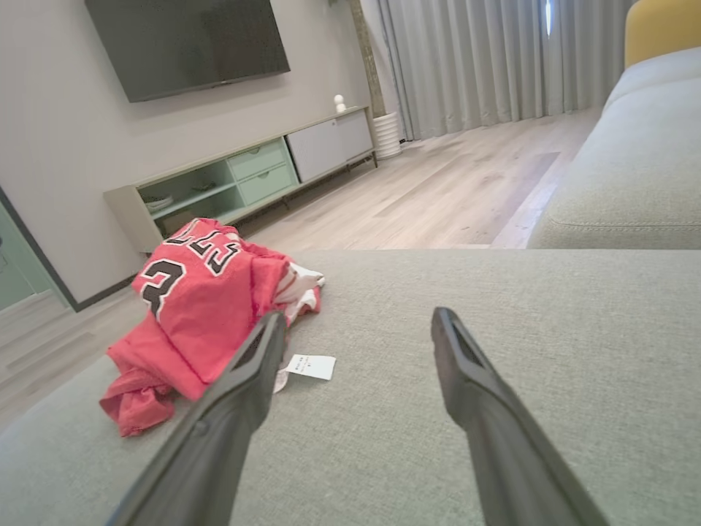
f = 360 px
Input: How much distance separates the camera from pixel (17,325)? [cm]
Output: 195.1 cm from the camera.
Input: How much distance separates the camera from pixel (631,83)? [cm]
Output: 140.8 cm from the camera.
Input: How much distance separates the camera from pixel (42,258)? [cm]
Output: 167.8 cm from the camera.
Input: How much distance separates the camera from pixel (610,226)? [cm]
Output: 46.3 cm from the camera.
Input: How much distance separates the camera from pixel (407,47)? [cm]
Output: 357.4 cm from the camera.
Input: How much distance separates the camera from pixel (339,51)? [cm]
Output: 318.3 cm from the camera.
